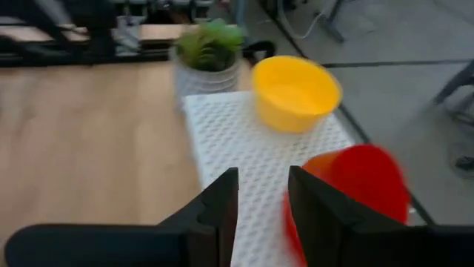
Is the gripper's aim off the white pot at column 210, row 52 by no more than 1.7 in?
No.
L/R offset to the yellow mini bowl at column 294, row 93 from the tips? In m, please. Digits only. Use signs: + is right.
+0.074
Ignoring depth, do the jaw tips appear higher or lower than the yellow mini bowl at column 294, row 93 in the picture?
Lower.
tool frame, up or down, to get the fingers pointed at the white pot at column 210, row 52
up
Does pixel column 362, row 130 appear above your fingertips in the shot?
Yes.
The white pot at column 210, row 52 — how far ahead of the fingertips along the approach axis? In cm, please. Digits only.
33.1
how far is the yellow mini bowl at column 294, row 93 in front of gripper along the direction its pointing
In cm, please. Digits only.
27.2
